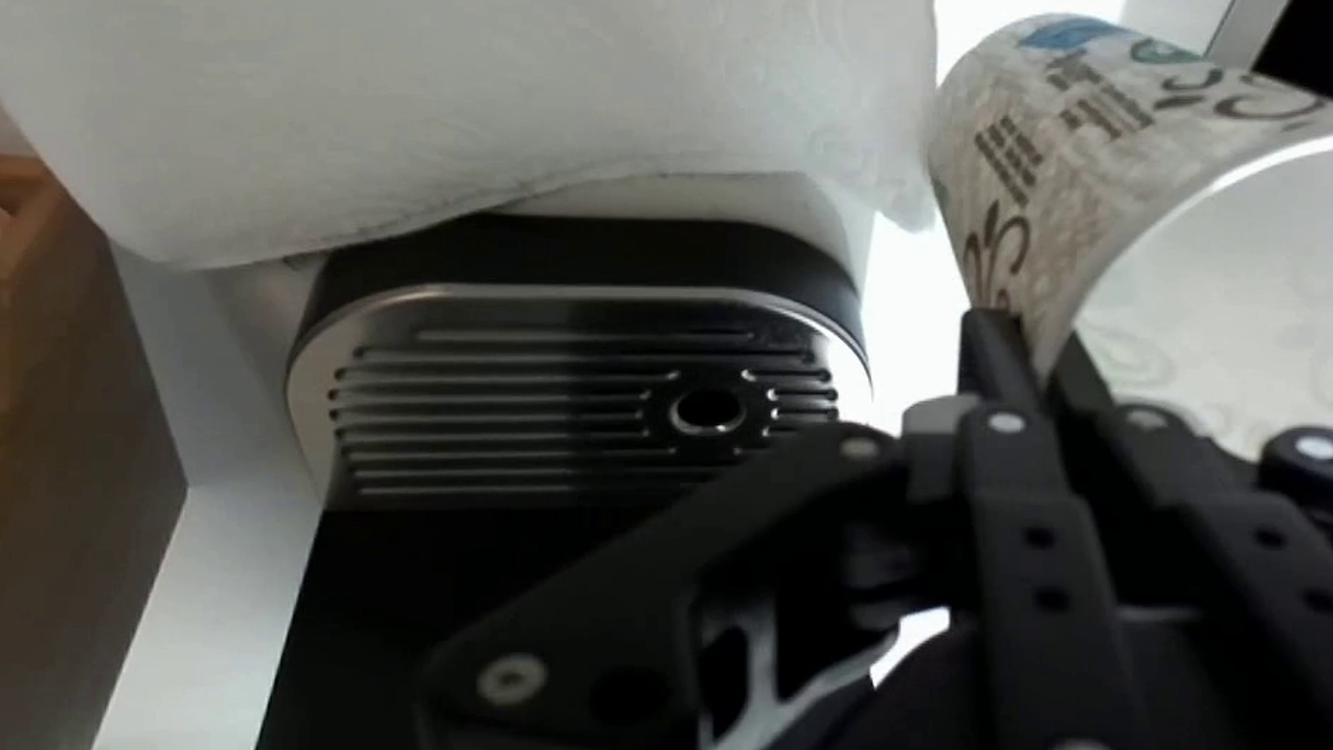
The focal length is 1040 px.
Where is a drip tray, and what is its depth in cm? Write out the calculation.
Position in the image: (554, 360)
Opposite edges: (290, 364), (863, 353)
Apparent span = sqrt((863 - 290)^2 + (364 - 353)^2) = 573 px
True span ≈ 18.6 cm
Distance = focal length * true span / apparent span = 1040 * 18.6 / 573 = 33.8 cm
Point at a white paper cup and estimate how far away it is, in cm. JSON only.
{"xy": [1298, 254], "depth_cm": 20.5}
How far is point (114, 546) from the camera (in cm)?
36.4
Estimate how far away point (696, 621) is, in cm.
9.4
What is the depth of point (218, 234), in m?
0.33
